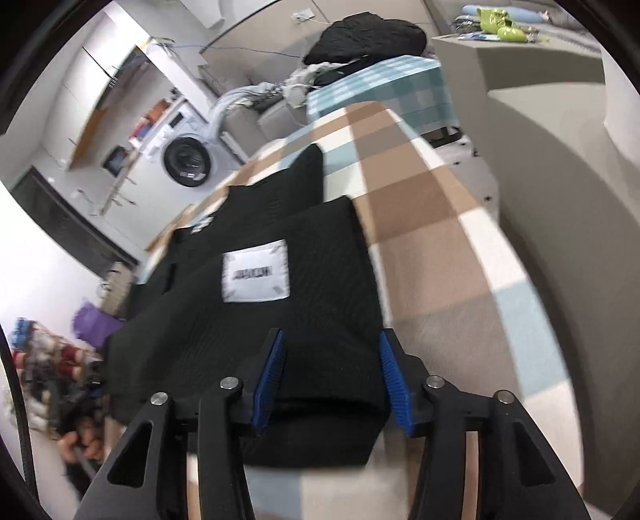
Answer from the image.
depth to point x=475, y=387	4.0 in
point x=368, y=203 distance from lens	8.4 in
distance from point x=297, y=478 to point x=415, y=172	10.4 in
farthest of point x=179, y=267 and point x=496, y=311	point x=179, y=267
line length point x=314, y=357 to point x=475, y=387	3.6 in
